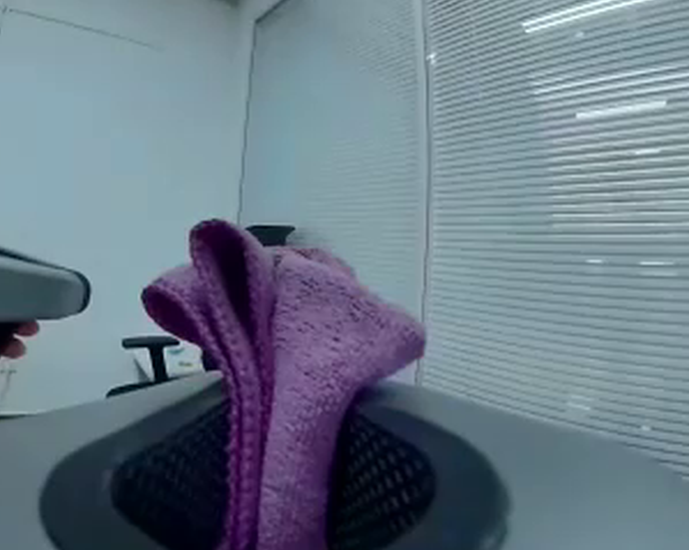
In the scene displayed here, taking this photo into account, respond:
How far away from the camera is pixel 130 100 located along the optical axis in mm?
1501

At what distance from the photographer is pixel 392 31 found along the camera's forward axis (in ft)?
3.62

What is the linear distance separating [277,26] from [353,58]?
28.87 inches

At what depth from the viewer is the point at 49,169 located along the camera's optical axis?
4.271 feet

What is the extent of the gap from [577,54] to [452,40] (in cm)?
39.6

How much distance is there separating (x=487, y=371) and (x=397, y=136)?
0.79m

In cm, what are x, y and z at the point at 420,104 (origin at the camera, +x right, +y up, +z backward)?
(26.0, 54.0, -103.5)

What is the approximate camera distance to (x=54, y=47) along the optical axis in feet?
3.82

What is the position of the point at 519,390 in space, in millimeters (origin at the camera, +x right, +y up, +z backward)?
(458, -310, -890)

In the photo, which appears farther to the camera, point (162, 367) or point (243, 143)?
point (243, 143)

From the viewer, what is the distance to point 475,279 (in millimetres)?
969

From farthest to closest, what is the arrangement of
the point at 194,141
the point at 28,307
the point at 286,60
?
1. the point at 194,141
2. the point at 286,60
3. the point at 28,307

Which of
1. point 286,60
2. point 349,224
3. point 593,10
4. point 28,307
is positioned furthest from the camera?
point 286,60

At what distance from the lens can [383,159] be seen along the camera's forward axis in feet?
3.87

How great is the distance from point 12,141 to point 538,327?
2234 mm

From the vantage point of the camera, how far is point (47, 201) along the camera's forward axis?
1.33 meters

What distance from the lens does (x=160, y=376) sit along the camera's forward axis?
1434 millimetres

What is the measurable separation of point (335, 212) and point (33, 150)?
1.53 metres

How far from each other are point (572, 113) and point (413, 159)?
497mm

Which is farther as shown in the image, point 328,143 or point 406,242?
point 328,143

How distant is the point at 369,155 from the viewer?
1224 millimetres

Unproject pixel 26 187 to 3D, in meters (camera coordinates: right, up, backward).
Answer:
(-1.543, 0.364, -1.242)

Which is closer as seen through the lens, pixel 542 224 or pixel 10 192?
pixel 542 224
